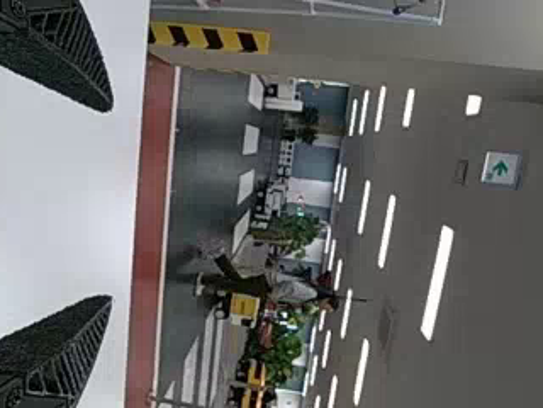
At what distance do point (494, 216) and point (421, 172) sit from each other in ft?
6.803

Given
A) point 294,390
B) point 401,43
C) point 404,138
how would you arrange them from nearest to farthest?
1. point 401,43
2. point 404,138
3. point 294,390

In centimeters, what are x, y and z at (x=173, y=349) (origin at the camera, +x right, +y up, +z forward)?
(-104.2, -154.7, 387.3)

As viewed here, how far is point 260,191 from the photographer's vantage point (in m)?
9.781

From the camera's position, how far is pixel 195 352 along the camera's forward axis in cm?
478.7

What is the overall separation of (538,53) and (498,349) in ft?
7.011

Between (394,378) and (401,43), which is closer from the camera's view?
(401,43)

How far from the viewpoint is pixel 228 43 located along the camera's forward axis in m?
1.946

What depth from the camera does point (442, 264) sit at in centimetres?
398.9

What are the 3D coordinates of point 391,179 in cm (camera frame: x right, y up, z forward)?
(214.1, 44.2, 667.9)

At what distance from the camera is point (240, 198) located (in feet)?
22.805

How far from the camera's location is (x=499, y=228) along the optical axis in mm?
3013

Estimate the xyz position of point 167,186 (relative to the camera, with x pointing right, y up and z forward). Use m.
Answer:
(-0.898, 0.153, 3.124)

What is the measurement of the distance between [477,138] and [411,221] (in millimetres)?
1888

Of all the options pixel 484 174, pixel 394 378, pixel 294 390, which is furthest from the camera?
pixel 294 390

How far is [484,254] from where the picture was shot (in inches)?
125.69

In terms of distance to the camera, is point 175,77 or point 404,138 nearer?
point 175,77

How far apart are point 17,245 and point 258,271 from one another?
6330 millimetres

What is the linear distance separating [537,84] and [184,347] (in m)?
4.044

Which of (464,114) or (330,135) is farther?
(330,135)

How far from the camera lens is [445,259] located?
3928 mm

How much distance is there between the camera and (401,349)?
193.93 inches

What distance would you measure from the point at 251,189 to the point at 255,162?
0.621 metres
